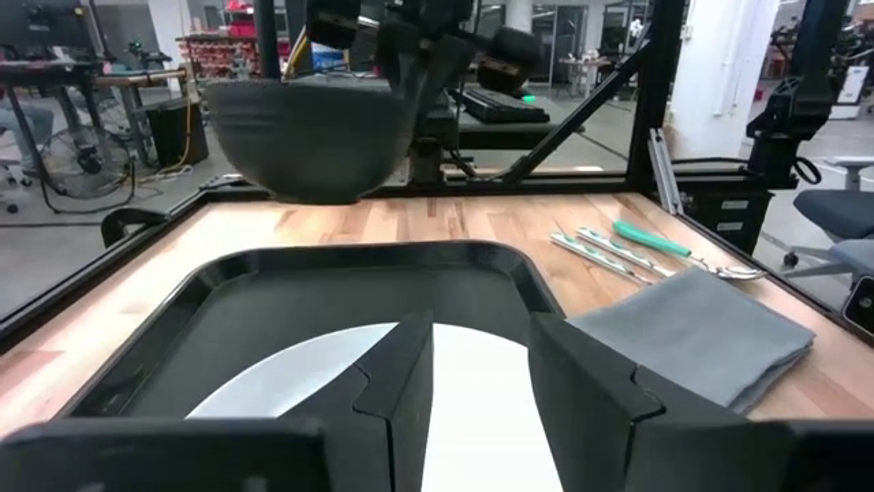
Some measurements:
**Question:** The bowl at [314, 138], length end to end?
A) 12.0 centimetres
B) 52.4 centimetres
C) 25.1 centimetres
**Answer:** A

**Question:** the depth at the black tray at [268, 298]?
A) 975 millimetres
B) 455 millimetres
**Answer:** B

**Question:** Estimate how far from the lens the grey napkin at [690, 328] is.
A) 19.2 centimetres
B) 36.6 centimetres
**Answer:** B

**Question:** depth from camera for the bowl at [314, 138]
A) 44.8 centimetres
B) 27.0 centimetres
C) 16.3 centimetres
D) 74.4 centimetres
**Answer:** B

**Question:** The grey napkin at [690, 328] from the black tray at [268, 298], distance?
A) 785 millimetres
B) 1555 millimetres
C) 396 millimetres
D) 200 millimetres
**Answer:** C

